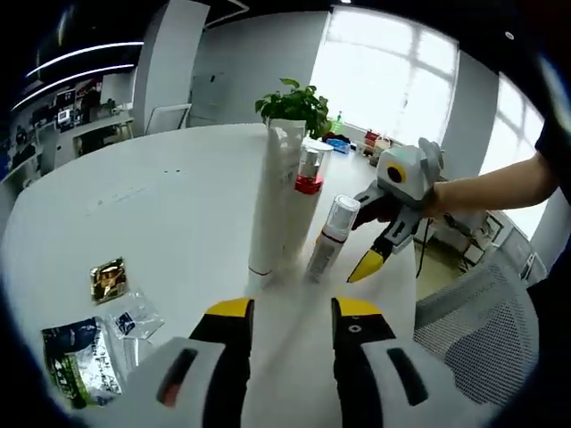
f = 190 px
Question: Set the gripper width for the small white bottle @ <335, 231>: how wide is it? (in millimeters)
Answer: 26 millimeters

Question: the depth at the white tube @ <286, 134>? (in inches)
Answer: 5.0 inches

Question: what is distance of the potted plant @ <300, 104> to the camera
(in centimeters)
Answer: 75.3 centimeters

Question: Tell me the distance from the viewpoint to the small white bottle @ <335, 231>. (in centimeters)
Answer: 19.0 centimeters

